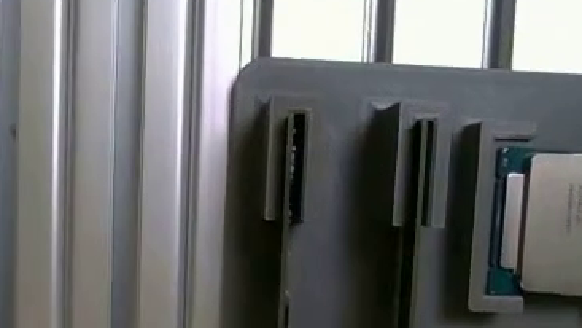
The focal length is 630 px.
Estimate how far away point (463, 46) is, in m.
0.204
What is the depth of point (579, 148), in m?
0.200
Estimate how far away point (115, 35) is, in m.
0.203
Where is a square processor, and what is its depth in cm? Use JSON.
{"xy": [579, 215], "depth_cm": 18.7}
